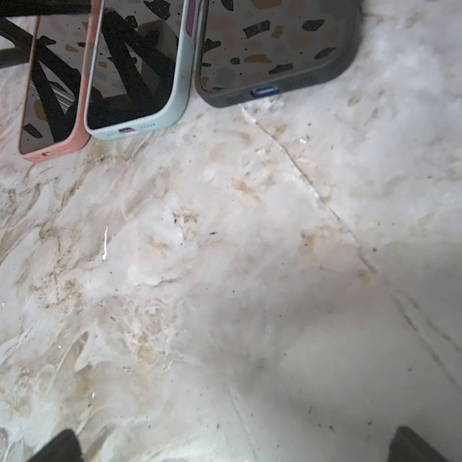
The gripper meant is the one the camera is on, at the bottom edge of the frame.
**Question:** What's the horizontal offset of the salmon-pink phone case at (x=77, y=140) from the tool tip in this view?
**Answer:** Best guess: 9.8 cm left.

**Question:** How far forward of the tool tip is the salmon-pink phone case, along the tool axis?
**Answer:** About 15.3 cm.

**Question:** To point directly at the salmon-pink phone case, which way does the arm need to shift in the wrist camera view, upward or downward?
**Answer:** Go up.

